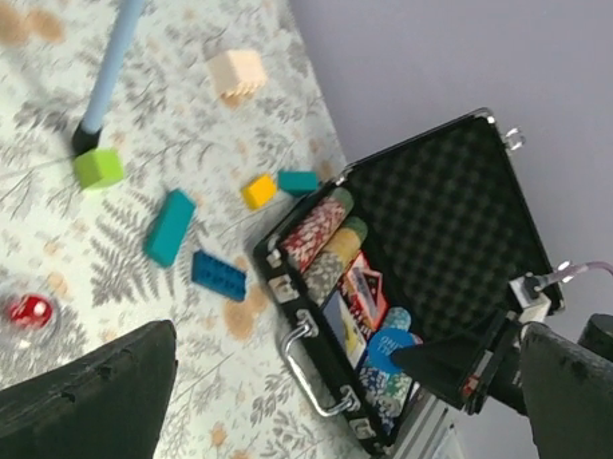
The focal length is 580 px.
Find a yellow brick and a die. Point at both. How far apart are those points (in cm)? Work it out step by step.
Yellow brick: at (258, 190), depth ≈ 64.0 cm
Die: at (30, 311), depth ≈ 36.5 cm
Difference across the image ≈ 15.0 cm
Depth difference = 64.0 − 36.5 = 27.5 cm
Straight-line distance = √(difference across the image² + depth difference²) = √(15.0² + 27.5²) = 31.3 cm
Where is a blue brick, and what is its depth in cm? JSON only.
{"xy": [216, 274], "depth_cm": 54.2}
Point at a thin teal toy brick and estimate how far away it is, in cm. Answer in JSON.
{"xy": [171, 224], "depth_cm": 50.9}
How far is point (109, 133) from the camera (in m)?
0.489
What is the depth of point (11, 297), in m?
0.375
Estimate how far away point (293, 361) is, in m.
0.619
